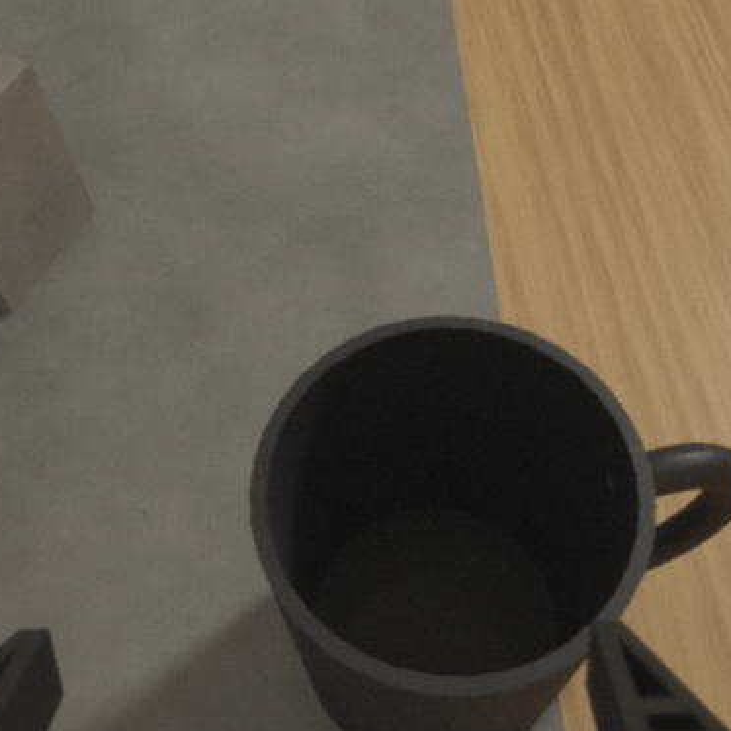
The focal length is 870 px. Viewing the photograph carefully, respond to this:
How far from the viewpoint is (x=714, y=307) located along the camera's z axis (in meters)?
0.301

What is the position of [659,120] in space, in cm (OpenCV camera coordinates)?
(12.0, -10.0, 34.9)

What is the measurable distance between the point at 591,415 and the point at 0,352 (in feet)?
0.688

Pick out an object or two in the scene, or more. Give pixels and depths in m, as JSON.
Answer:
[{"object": "mug", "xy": [462, 528], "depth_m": 0.259}]

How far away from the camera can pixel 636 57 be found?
1.211 feet

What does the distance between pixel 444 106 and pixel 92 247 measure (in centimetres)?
14.9

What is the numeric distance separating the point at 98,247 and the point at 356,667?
0.222 m

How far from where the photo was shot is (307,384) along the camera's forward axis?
6.79 inches

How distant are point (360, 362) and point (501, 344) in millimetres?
29

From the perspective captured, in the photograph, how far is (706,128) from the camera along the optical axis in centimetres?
34.7

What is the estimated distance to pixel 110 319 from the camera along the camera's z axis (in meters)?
0.306

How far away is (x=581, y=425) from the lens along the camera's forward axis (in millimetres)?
182

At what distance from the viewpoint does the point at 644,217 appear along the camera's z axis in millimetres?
323

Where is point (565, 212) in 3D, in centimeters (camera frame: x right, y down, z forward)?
(7.6, -5.8, 32.6)

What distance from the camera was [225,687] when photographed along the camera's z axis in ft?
0.795
